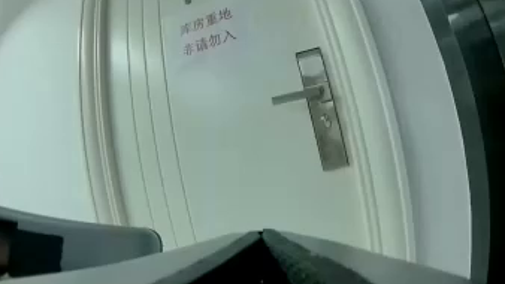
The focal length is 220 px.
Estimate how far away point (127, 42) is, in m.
0.776
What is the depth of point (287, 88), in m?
0.614
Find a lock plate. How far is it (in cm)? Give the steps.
Pixel: (323, 117)
Endpoints: (308, 49), (336, 167)
Size in the image = √((336 − 308)² + (167 − 49)²) = 121 px
True size ≈ 32.6 cm
Depth = focal length × true size / size in the image = 220 × 32.6 / 121 = 59.3 cm
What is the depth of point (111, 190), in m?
0.718
